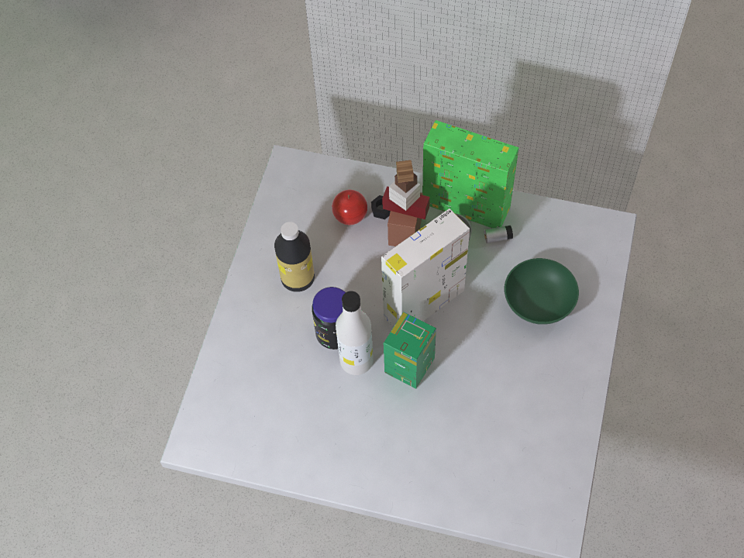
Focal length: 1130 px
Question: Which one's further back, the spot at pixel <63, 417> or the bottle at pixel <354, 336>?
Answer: The spot at pixel <63, 417>

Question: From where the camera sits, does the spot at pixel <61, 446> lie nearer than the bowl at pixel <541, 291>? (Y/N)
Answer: N

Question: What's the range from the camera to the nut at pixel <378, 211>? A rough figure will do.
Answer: About 7 ft

